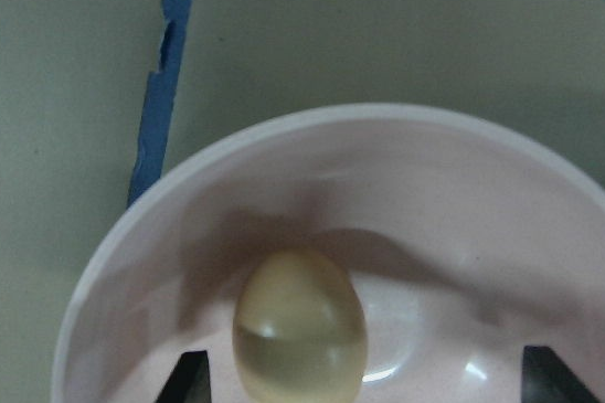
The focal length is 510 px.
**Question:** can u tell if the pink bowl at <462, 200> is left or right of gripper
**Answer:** right

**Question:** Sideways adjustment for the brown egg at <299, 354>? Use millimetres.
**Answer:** left by 19 millimetres

